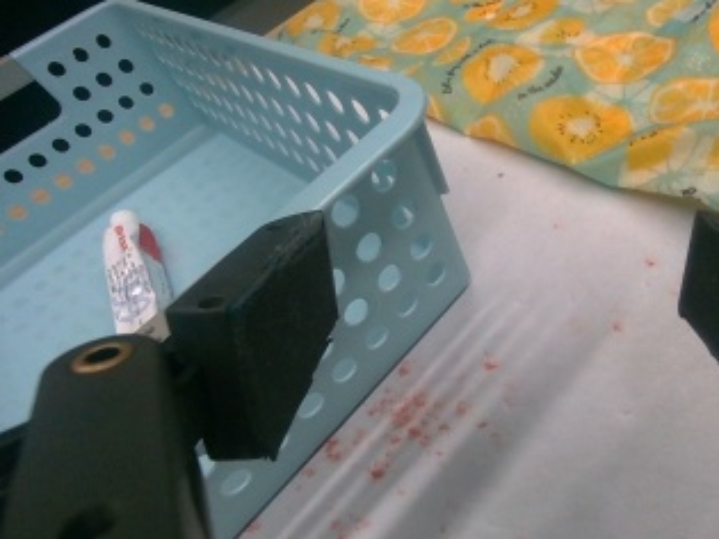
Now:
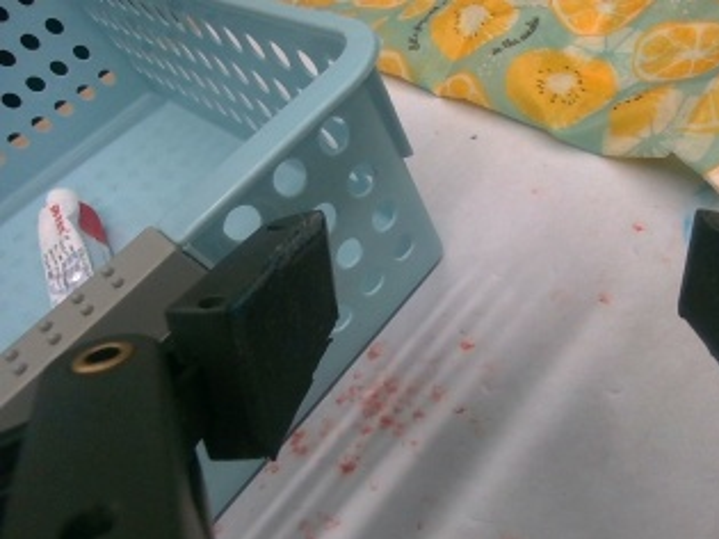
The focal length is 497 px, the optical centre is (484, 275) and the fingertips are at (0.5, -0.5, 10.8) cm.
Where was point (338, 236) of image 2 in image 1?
[381, 262]
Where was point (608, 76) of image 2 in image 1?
[624, 121]
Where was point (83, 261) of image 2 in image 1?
[142, 277]
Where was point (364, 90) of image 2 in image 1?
[412, 138]
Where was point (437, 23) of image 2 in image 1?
[468, 70]
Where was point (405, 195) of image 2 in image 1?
[440, 227]
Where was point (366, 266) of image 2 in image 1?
[402, 289]
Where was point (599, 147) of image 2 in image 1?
[616, 179]
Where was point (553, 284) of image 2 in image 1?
[571, 312]
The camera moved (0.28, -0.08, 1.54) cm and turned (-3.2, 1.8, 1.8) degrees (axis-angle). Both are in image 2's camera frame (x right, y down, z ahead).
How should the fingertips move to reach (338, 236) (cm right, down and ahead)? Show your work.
In image 1: (381, 262)
Lens distortion: small
Corrected for the turn = (381, 262) rotated by (3.2, -1.8, -1.8) degrees = (363, 237)
Disparity in x = 363 − 338 = 25 px
Pixels from centre = 363 − 484 = -121 px
Depth = (focal length × move right − pixels from centre × move ahead) ÷ disparity = (497 × 0.28 − (-121) × 1.54) ÷ 25 = (139.16 − (-186.34)) ÷ 25 = 325.5 ÷ 25 = 13.0 cm
Right of the camera = (x − centre x) × depth ÷ focal length = (338 − 484) × 13.0 ÷ 497 = -3.8 cm
Down from the camera = (y − centre y) × depth ÷ focal length = (236 − 275) × 13.0 ÷ 497 = -1.0 cm
Offset = (right, down, depth) − fingertips = (-3.8, -1.0, 13.0) − (0.5, -0.5, 10.8) = (-4.3, -0.5, 2.2) cm
Between the fingers? no
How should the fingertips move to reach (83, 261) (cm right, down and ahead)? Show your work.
In image 1: (142, 277)
Lens distortion: small
Corrected for the turn = (142, 277) rotated by (3.2, -1.8, -1.8) degrees = (118, 260)
Disparity in x = 118 − 83 = 35 px
Pixels from centre = 118 − 484 = -366 px
Depth = (focal length × move right − pixels from centre × move ahead) ÷ disparity = (497 × 0.28 − (-366) × 1.54) ÷ 35 = (139.16 − (-563.64)) ÷ 35 = 702.8 ÷ 35 = 20.1 cm
Right of the camera ≈ -16.4 cm
Down from the camera ≈ -0.6 cm
Offset = (right, down, depth) − fingertips = (-16.4, -0.6, 20.1) − (0.5, -0.5, 10.8) = (-16.9, -0.1, 9.3) cm
Between the fingers? no
